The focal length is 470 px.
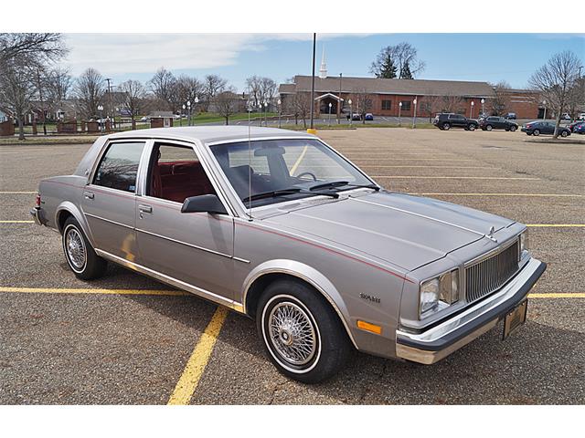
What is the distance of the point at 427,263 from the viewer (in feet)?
8.82

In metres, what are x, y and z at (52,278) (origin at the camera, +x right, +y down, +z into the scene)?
(-2.61, 0.65, 5.06)

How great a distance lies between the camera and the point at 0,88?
33.5 m

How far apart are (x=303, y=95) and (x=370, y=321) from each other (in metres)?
58.9

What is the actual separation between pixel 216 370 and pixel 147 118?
45.2 m

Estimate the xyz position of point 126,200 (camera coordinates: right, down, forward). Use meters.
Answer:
(-1.49, -0.17, 4.18)

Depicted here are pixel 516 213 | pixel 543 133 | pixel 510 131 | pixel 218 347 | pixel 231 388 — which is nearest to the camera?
pixel 231 388

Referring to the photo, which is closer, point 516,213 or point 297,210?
point 297,210

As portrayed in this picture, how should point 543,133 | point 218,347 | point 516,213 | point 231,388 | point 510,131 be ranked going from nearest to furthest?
point 231,388, point 218,347, point 516,213, point 543,133, point 510,131

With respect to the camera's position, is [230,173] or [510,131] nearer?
[230,173]

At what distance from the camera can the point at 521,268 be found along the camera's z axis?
350 cm

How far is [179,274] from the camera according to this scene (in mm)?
3740

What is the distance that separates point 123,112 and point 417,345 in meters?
60.9

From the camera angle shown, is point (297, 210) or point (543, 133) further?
point (543, 133)

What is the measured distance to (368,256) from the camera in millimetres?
2693

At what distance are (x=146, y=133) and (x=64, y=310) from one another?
70.3 inches

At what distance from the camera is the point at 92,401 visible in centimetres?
290

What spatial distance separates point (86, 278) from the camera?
4957 mm

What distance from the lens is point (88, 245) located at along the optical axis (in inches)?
188

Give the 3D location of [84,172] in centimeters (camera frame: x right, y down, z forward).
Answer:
(-215, -49, 483)

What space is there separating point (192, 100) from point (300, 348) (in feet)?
28.1

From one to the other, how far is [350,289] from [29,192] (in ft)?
33.6

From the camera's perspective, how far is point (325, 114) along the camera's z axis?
7825 centimetres
